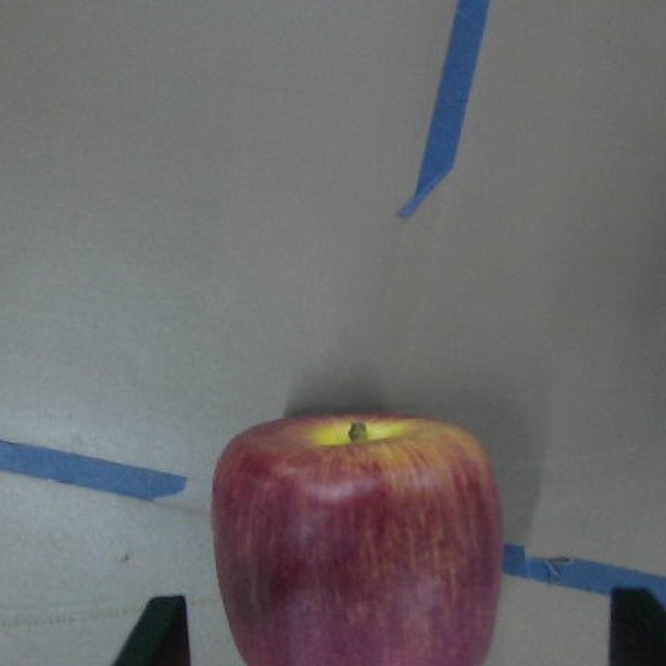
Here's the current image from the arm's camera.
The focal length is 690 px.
**Vertically, in the gripper's view, how far is the red apple at [358, 543] from the jaws' center line, in inches?**
0.8 inches up in the tool frame.

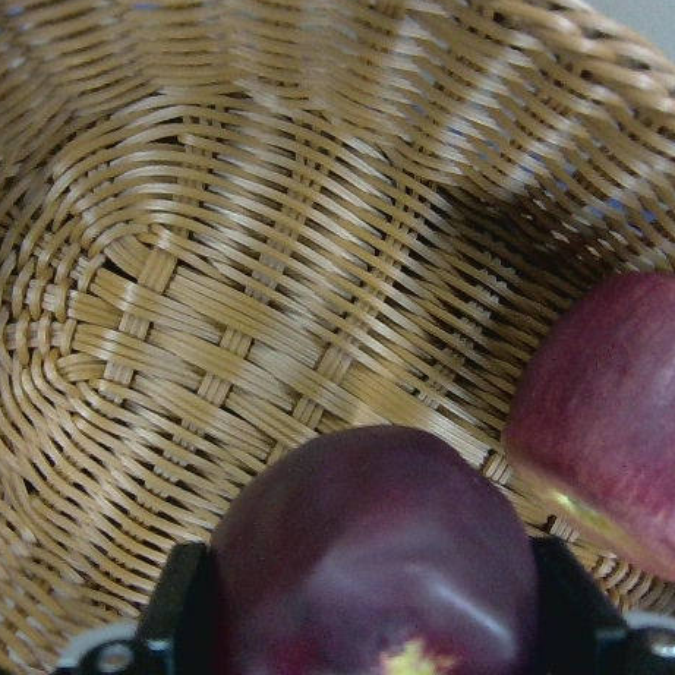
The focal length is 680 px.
**Vertically, in the gripper's view, how far is the dark purple apple at [642, 429] from the jaws' center line, in inches?**
1.2 inches up in the tool frame.

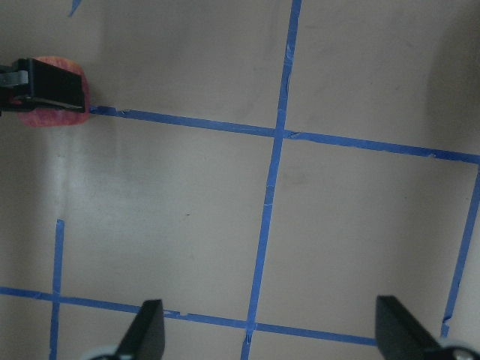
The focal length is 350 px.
**Vertically, in the gripper's view, how far is the red apple at [39, 118] from the jaws' center line, in inches?**
3.8 inches up in the tool frame.

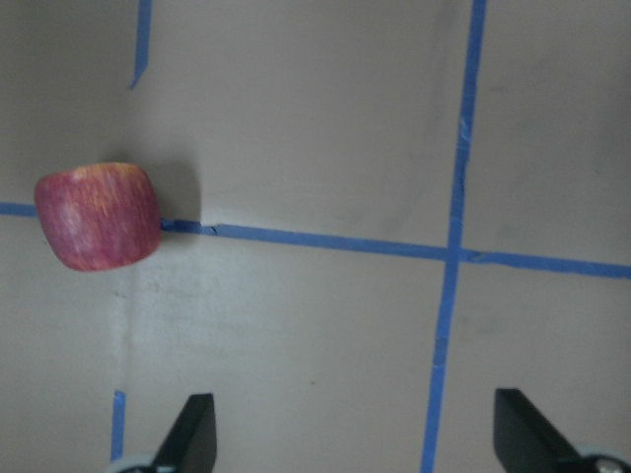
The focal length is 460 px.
**Vertically, in the gripper's view, how far is the red apple at [97, 209] from the jaws' center line, in inches?**
2.4 inches up in the tool frame.

